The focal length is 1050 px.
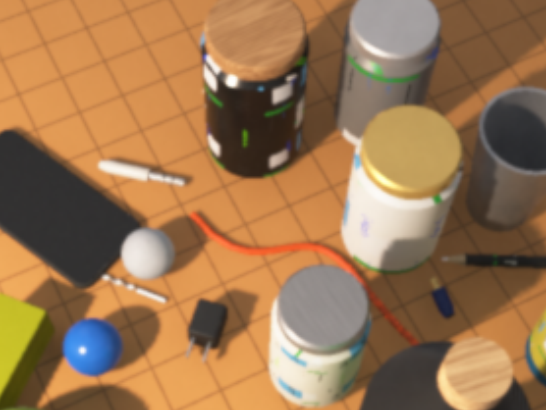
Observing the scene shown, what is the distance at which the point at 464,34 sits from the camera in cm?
93.0

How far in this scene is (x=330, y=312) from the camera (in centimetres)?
67.2

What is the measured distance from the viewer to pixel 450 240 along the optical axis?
833 mm

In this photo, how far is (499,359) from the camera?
45.5cm

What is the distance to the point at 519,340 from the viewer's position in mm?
793

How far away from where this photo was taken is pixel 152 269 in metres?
0.783

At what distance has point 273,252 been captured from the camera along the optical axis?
82.0 centimetres

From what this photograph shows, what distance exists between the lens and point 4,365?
733 millimetres
